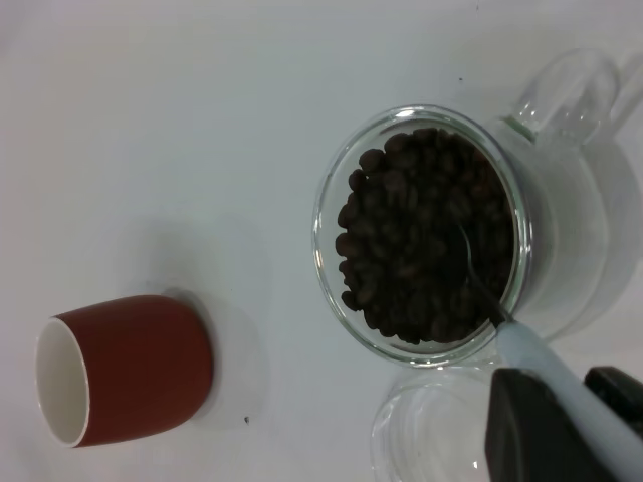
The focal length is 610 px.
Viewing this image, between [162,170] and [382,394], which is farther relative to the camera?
[162,170]

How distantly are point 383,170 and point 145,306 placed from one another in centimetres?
23.2

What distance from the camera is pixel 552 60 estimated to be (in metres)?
0.241

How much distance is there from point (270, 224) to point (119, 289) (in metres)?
0.184

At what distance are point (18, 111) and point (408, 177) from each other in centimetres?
51.3

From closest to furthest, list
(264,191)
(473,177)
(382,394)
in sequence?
1. (473,177)
2. (382,394)
3. (264,191)

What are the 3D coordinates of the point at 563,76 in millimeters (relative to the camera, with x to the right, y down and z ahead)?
(95, -66, 238)

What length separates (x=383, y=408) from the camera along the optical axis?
31.0 centimetres

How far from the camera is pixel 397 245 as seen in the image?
8.39 inches

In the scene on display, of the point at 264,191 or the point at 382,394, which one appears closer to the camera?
the point at 382,394

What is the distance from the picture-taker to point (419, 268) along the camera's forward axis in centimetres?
20.9

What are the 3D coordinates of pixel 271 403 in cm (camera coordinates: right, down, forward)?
(-2.7, 9.4, 36.8)

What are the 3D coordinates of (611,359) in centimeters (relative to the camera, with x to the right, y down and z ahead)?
(11.2, 4.3, 23.3)

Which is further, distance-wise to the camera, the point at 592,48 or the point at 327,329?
the point at 327,329

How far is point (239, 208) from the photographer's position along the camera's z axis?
0.378 meters

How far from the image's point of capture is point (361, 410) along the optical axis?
320mm

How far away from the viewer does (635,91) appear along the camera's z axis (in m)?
0.222

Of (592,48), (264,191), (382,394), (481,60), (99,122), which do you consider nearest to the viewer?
(592,48)

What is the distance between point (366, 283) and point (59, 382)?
0.261m

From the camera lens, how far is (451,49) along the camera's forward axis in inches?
10.72

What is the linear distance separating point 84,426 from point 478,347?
24.5 cm

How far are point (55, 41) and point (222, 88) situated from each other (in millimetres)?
237

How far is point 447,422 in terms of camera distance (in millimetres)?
284
